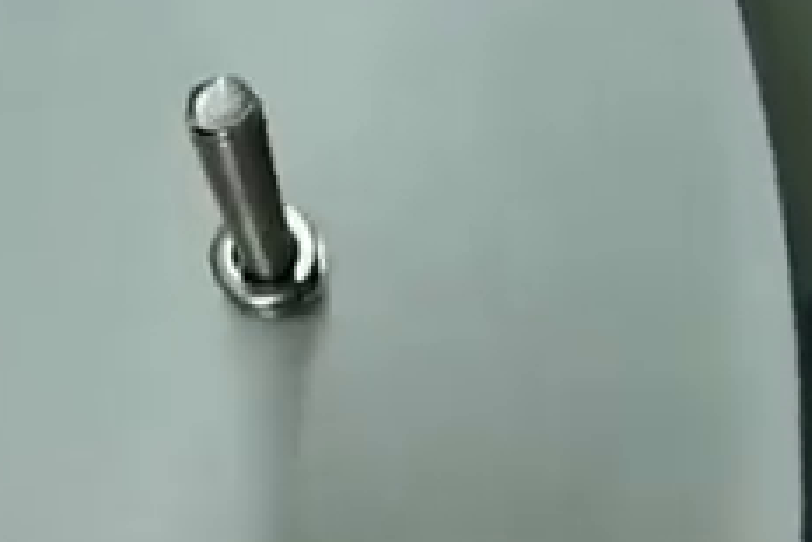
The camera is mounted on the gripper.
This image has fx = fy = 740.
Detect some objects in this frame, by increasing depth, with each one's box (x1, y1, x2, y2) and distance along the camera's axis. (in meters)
silver metal bolt: [186, 73, 326, 318], 0.124 m
metal ring: [210, 206, 326, 318], 0.138 m

